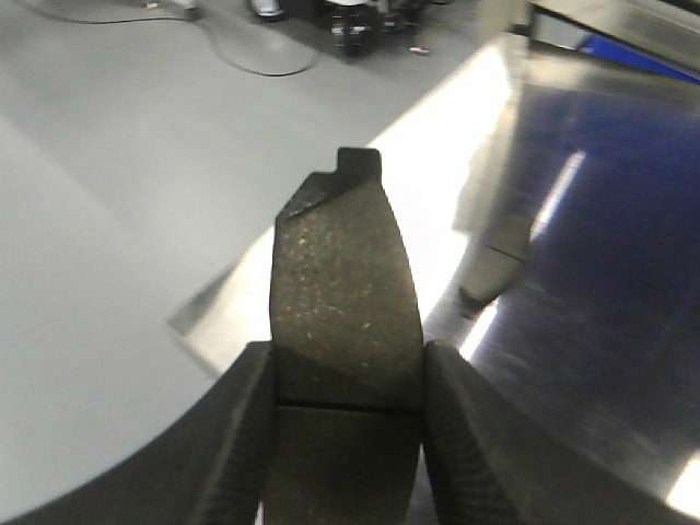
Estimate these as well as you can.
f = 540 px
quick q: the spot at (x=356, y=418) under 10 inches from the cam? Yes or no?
yes

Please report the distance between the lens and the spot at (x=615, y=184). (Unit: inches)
18.8 inches

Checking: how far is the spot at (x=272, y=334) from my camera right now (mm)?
119 millimetres

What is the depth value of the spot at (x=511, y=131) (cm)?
54.0 centimetres

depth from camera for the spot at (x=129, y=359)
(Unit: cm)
129.2 centimetres

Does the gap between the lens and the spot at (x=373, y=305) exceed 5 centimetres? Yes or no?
yes

